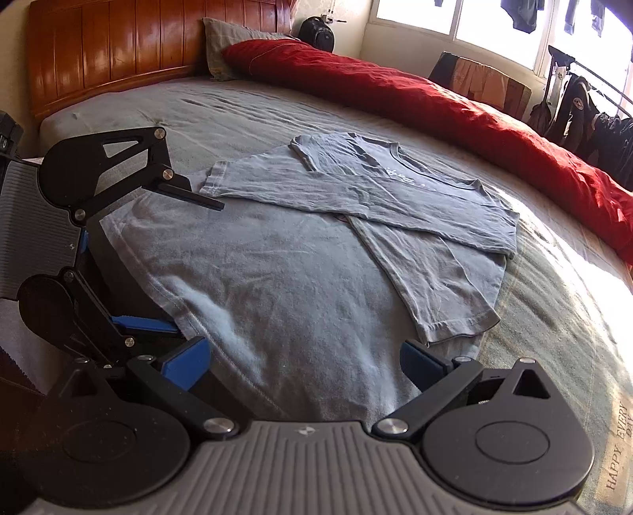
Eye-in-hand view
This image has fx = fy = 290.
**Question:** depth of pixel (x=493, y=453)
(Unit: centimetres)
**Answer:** Approximately 4.3 cm

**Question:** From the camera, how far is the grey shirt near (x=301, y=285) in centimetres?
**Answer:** Approximately 23.9 cm

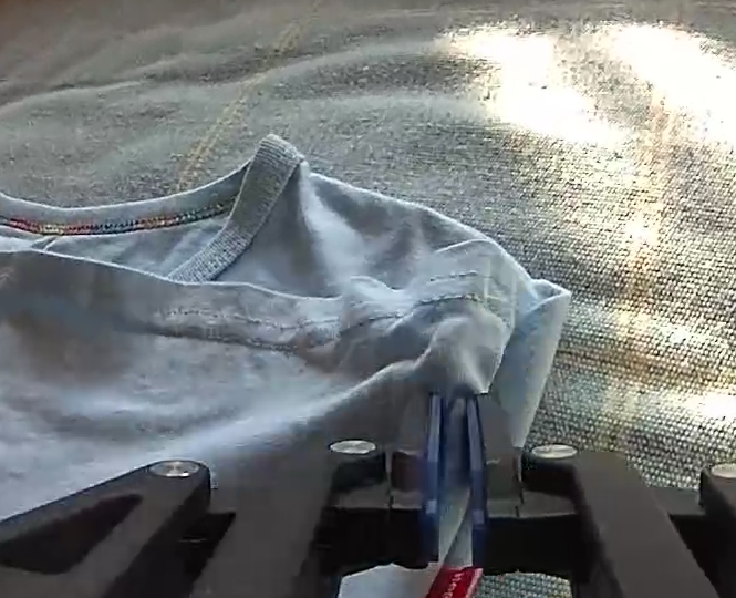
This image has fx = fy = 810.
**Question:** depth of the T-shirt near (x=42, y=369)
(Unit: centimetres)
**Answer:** Approximately 23.0 cm

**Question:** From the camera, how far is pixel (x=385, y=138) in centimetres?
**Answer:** Approximately 24.8 cm

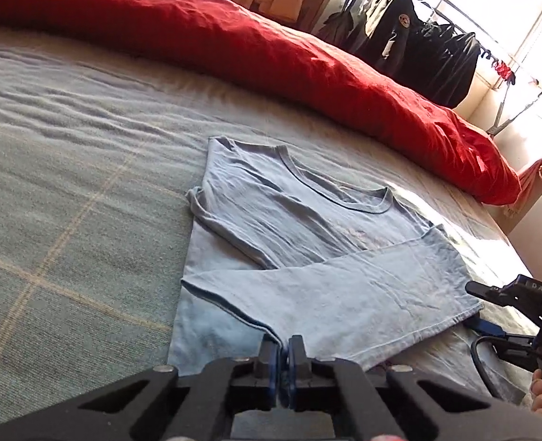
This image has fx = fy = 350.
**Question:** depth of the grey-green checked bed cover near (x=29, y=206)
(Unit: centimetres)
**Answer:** Approximately 23.6 cm

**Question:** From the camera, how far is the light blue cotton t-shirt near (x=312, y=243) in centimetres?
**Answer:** Approximately 34.4 cm

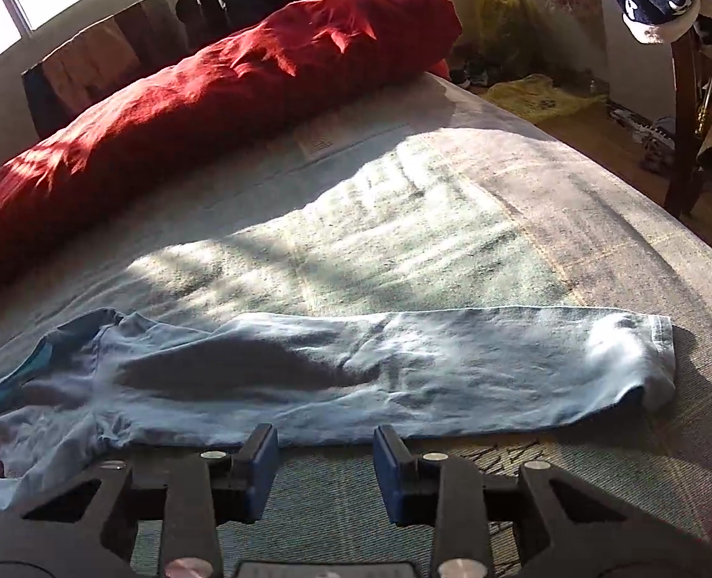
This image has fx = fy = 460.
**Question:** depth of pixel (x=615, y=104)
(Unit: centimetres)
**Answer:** Approximately 143.9 cm

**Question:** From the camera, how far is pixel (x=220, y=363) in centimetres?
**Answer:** Approximately 32.8 cm

